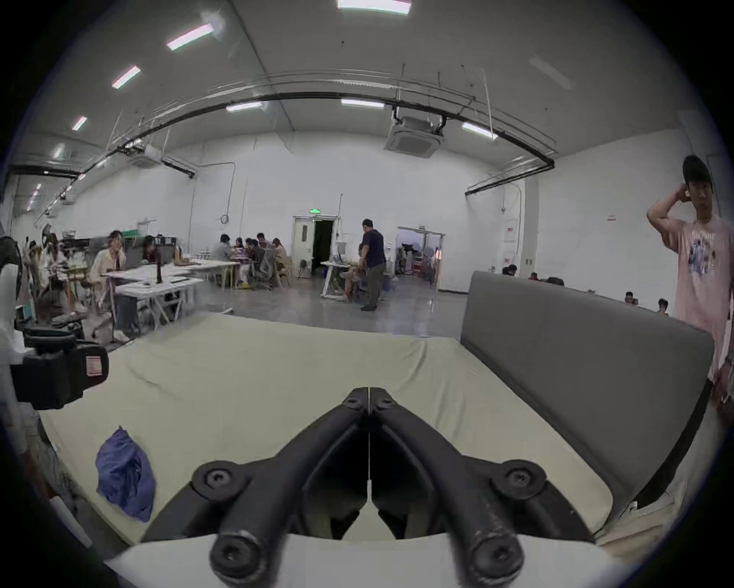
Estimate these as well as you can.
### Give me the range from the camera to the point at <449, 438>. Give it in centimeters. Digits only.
55

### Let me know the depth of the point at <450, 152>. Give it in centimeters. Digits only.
658

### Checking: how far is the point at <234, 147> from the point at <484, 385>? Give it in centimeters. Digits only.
971

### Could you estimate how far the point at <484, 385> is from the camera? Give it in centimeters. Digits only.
86

